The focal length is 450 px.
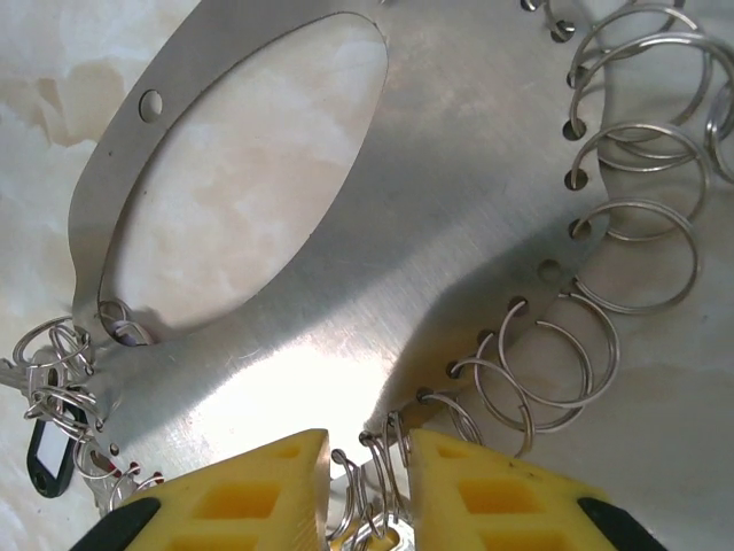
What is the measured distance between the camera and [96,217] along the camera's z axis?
0.143m

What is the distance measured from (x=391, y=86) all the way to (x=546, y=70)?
3.3 centimetres

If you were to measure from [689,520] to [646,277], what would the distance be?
0.164 ft

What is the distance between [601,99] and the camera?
87 millimetres

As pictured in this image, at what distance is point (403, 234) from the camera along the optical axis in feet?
0.346

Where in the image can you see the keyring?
[580,400]

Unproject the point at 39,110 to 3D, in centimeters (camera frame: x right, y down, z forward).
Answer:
(-10.9, -5.6, 14.9)

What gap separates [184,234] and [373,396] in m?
0.072

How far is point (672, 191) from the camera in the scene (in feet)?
0.277

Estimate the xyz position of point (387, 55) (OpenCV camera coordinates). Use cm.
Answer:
(0.5, -5.1, 10.2)

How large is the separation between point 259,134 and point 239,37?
26 millimetres

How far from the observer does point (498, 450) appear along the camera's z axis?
10.3 centimetres

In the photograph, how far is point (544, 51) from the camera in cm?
9.0

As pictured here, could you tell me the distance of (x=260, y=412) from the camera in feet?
0.409

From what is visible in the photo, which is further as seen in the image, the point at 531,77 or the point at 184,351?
the point at 184,351

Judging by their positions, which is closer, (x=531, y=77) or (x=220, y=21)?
(x=531, y=77)

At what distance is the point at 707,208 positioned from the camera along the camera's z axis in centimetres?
8.3
